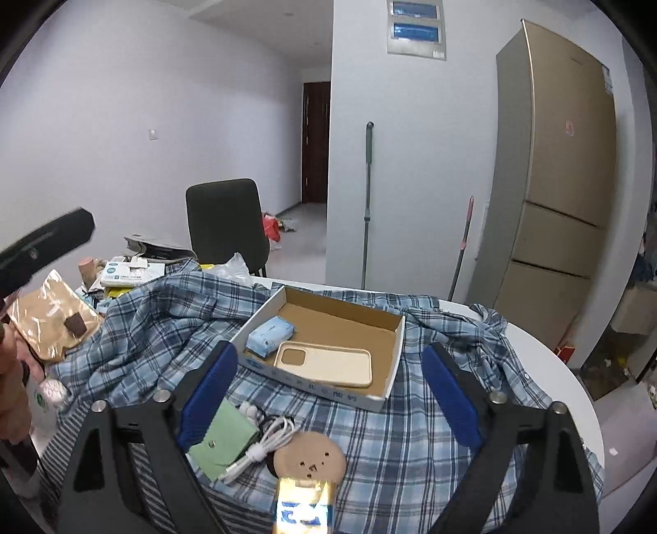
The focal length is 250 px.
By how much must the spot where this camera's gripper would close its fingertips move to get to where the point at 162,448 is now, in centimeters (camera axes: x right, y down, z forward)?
(-4.7, 1.2, -8.3)

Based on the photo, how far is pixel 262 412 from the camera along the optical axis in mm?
290

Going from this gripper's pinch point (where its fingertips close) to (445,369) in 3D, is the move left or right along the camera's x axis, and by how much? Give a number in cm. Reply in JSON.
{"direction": "right", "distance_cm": 4.7}

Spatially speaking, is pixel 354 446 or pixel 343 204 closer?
pixel 354 446

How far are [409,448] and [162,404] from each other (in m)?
0.301

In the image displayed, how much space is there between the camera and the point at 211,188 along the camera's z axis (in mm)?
997

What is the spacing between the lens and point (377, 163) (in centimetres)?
128.7

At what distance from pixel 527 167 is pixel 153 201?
7.320ft

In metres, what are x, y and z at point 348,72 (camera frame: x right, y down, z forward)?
(0.121, -1.125, 1.076)

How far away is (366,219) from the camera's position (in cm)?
142.0

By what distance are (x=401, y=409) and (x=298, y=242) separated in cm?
260.2

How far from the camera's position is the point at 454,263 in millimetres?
1397

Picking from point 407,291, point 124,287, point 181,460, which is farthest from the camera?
point 407,291

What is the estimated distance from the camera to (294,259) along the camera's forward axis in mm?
2447

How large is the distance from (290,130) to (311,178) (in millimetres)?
925

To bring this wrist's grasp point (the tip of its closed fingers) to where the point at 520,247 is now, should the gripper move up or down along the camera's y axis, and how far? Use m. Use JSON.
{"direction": "up", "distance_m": 0.144}

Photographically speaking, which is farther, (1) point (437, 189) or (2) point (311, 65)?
(2) point (311, 65)

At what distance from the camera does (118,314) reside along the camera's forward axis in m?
0.351

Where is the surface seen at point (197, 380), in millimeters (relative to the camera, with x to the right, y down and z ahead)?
(-48, 39, 79)

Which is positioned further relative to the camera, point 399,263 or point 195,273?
point 399,263

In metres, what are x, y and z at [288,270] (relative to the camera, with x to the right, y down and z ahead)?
(-0.345, -0.031, 2.260)

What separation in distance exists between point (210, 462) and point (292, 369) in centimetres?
18.9

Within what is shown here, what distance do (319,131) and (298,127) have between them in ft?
1.146

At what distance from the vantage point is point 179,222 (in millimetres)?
1826

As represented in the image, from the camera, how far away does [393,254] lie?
58.98 inches

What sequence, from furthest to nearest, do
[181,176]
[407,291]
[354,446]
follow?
[181,176], [407,291], [354,446]

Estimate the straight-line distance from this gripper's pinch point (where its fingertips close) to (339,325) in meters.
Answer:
0.339
